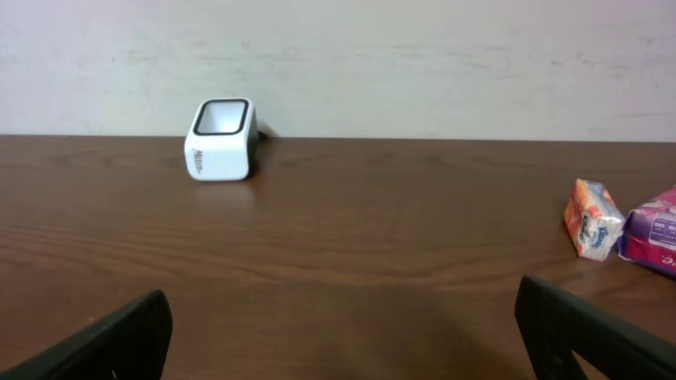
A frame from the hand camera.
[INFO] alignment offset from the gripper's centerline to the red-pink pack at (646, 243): right 28.7 centimeters, then down 10.5 centimeters
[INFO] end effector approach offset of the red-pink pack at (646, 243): 19.5 centimeters
